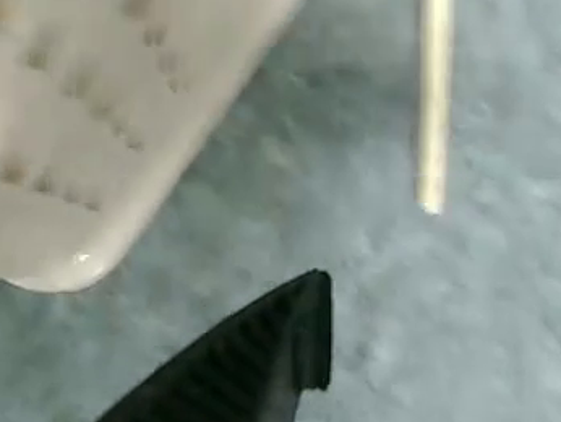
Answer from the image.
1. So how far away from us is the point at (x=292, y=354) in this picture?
11.4 cm
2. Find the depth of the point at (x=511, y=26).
20.3 cm
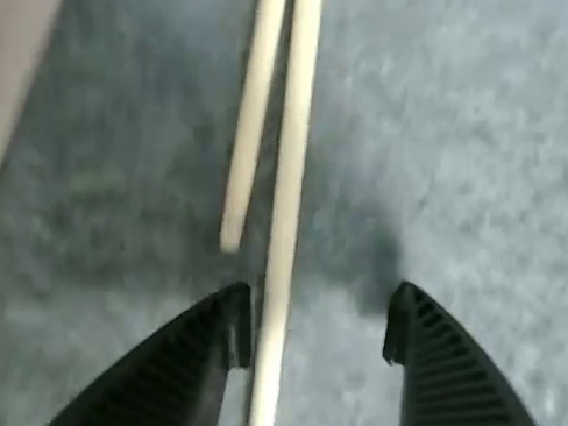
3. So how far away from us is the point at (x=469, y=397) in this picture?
9.0 cm
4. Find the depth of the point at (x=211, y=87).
12.2 cm
